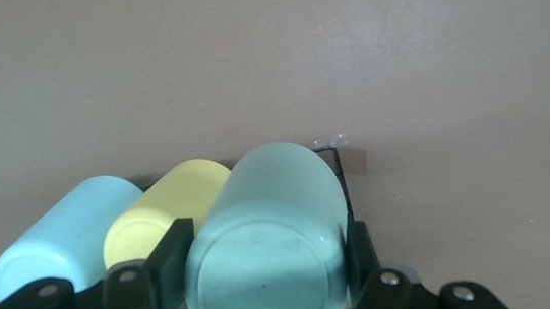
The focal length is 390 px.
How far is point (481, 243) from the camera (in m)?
0.36
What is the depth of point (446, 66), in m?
0.36
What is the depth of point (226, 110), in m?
0.38
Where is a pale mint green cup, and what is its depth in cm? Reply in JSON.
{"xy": [265, 271], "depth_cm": 12.9}
